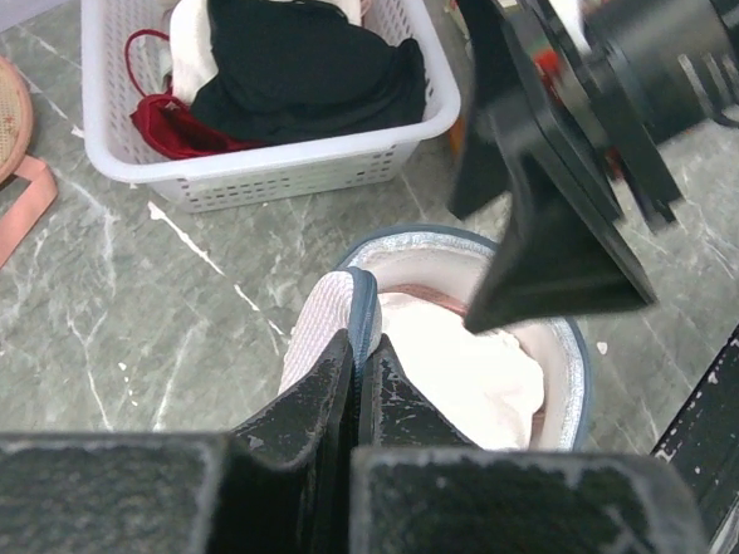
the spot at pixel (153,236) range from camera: 45.5 cm
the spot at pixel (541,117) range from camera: 14.1 cm
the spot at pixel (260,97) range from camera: 40.6 cm
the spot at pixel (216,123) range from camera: 41.9 cm
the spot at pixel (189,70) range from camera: 42.9 cm
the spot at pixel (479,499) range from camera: 3.2 cm
